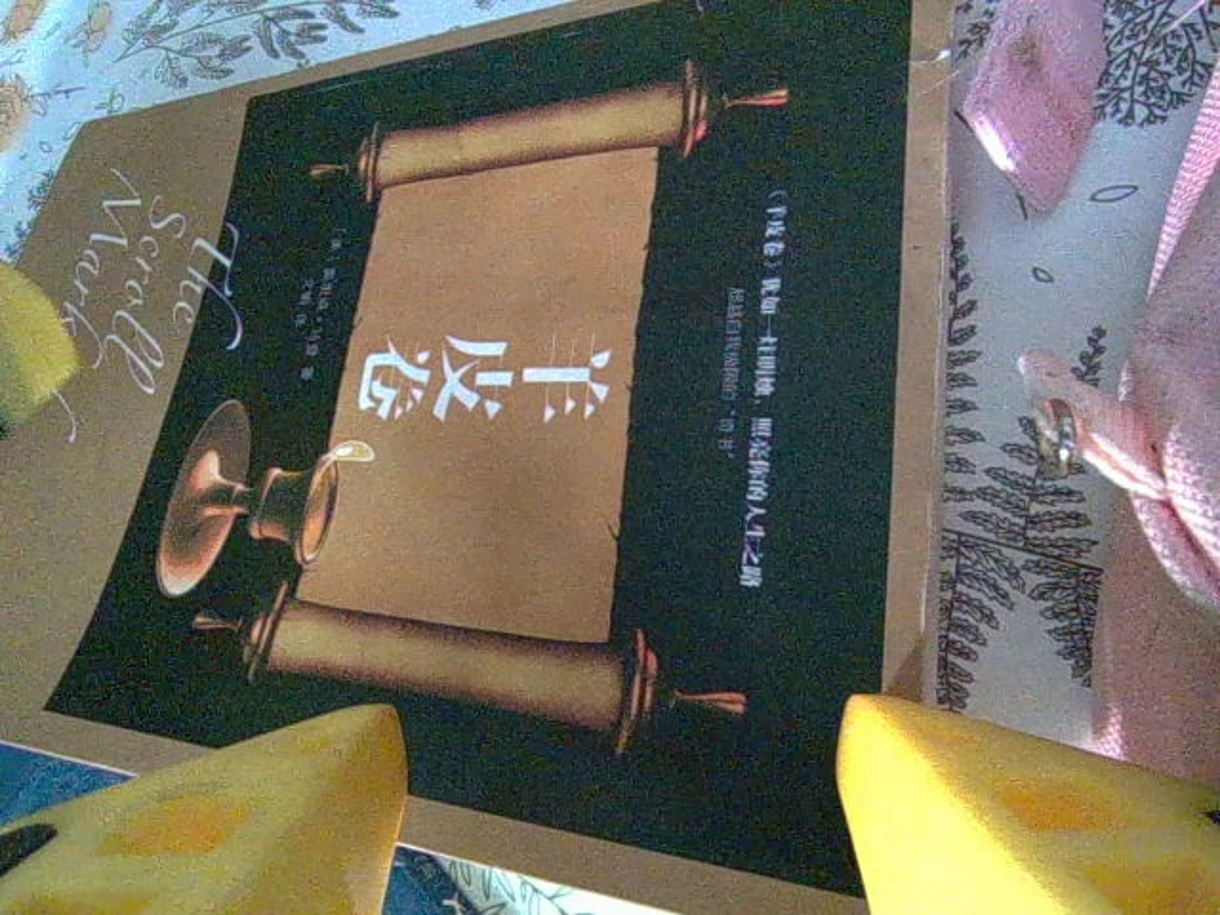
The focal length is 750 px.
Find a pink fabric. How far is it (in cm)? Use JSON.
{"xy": [1026, 109], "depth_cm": 11.3}
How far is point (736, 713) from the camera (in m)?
0.10
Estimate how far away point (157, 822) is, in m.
0.07
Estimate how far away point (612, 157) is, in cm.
13.0
